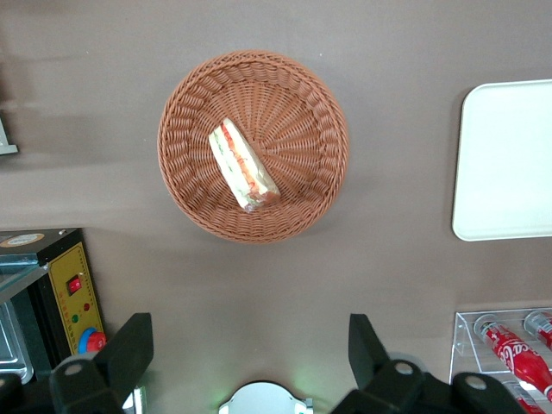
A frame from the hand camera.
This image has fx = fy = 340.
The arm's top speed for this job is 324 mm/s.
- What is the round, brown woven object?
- It is a wicker basket.
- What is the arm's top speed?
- The arm's top speed is 324 mm/s.
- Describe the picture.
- A wrapped sandwich lies in a wicker basket on a grey surface, with a white tray, red bottles and a black and yellow appliance around it, and dark gripper fingers at the bottom edge.
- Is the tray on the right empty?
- Yes, it's empty.
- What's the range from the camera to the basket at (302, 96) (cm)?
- It's about 51.9 centimeters away.
